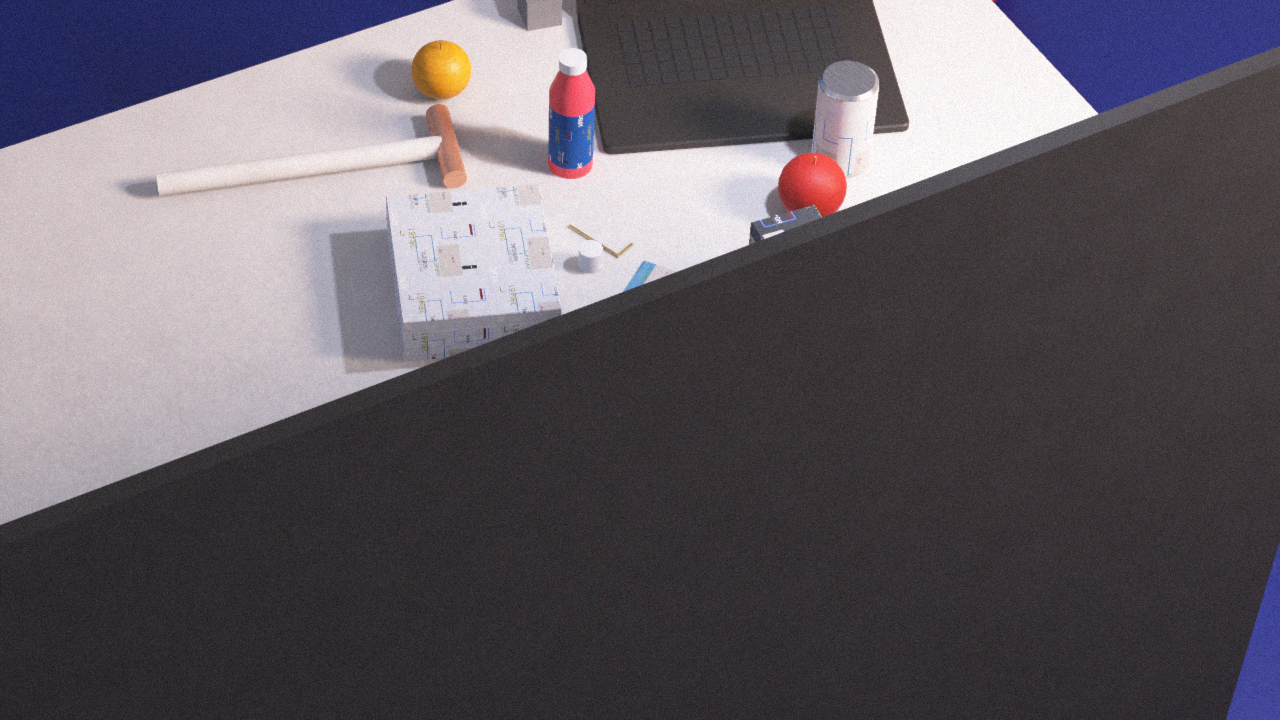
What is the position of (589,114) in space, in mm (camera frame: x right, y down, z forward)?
(-55, -268, 3252)

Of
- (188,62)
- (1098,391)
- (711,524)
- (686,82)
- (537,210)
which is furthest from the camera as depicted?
(188,62)

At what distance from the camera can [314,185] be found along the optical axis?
3.292 metres

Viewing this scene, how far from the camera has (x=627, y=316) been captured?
250.9 cm

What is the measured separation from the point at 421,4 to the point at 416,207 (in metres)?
1.603

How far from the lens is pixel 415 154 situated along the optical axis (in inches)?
130.13

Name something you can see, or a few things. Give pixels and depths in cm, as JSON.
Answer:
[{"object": "bottle", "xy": [571, 117], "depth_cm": 324.3}, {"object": "can", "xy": [846, 115], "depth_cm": 325.3}]

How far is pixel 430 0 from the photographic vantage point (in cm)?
474.4

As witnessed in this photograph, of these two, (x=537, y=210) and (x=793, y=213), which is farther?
(x=537, y=210)

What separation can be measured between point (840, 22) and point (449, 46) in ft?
1.537

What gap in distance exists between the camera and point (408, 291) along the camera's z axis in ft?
10.183

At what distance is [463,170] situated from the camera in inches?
129.29

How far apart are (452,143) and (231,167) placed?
24.5 cm

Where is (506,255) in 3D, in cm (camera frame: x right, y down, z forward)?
(-14.1, -11.0, 314.4)

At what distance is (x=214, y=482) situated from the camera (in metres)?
2.387

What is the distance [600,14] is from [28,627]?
1.329m

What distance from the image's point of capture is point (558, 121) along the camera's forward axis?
10.673 feet

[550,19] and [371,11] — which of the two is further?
[371,11]
